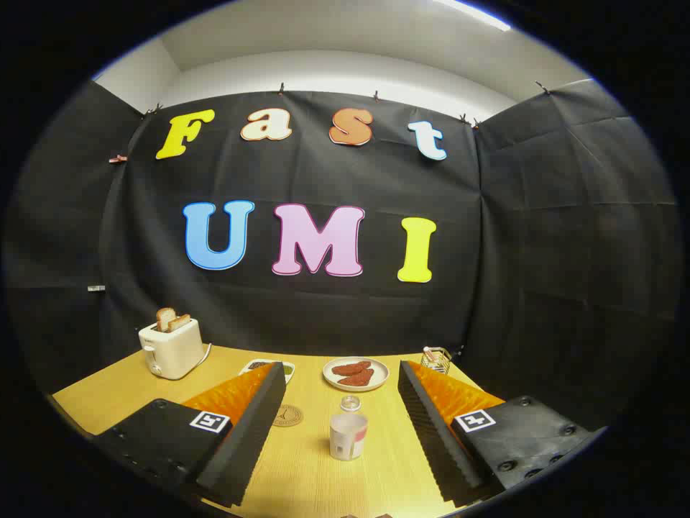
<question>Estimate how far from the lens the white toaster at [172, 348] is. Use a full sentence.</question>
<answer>The estimated depth of the white toaster at [172, 348] from the camera is 456 mm.</answer>
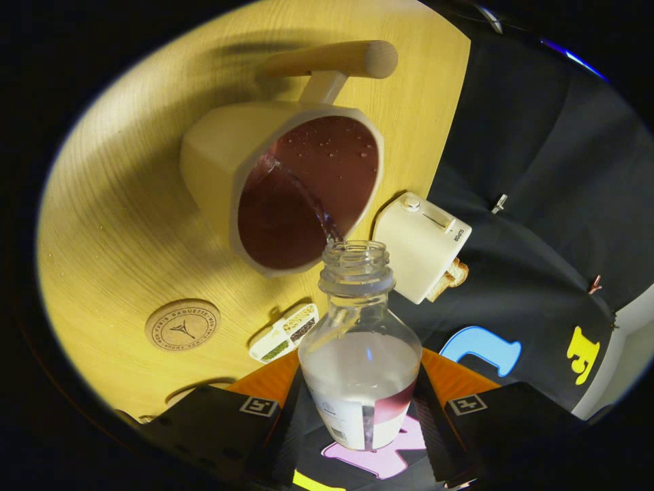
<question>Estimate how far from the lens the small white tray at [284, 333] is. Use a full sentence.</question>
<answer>The estimated depth of the small white tray at [284, 333] from the camera is 335 mm.</answer>
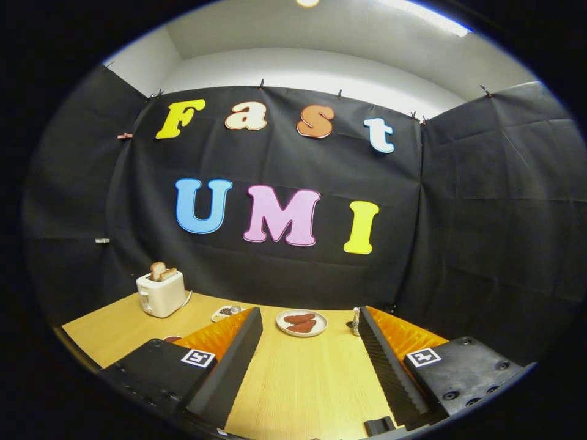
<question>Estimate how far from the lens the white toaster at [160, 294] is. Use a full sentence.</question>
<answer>The estimated depth of the white toaster at [160, 294] from the camera is 546 mm.</answer>
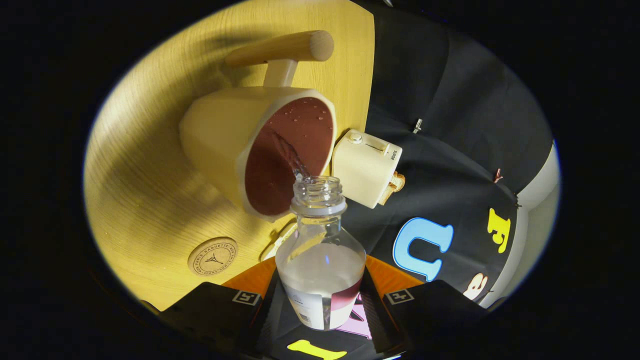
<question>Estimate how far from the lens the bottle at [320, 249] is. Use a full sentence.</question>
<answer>The estimated depth of the bottle at [320, 249] from the camera is 91 mm.</answer>
